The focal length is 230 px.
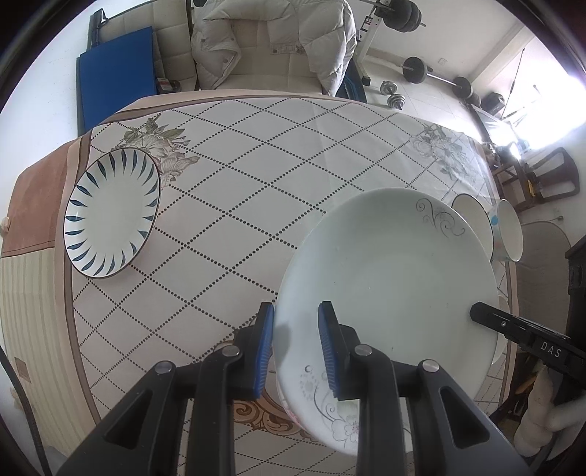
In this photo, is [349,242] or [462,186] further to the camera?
[462,186]

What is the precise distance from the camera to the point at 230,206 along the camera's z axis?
10.24 inches

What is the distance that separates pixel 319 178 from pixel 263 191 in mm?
75

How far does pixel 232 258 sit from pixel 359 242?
152 millimetres

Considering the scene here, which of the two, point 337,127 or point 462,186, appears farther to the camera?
point 462,186

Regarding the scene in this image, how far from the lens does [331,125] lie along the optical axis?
1.005ft

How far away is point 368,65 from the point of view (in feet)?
4.64

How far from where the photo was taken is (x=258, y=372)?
69mm

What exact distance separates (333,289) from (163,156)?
28.9 cm

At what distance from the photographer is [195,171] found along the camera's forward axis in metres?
0.26

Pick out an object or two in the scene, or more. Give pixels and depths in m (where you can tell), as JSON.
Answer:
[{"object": "padded jacket", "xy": [275, 40]}, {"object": "checked cloth", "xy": [256, 176], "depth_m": 0.272}, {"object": "blue-leaf plate", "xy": [114, 216], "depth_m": 0.232}, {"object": "blue mat", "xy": [117, 81]}]

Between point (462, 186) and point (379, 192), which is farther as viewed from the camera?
point (462, 186)

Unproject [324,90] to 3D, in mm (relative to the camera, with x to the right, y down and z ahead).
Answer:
(116, -612, 702)

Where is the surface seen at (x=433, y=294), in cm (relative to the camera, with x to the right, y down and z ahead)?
(12.0, 3.9, 16.4)

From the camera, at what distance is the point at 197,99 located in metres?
0.29

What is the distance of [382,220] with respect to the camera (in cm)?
15.7

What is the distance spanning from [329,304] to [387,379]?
6.2cm

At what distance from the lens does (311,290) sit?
13.6 cm
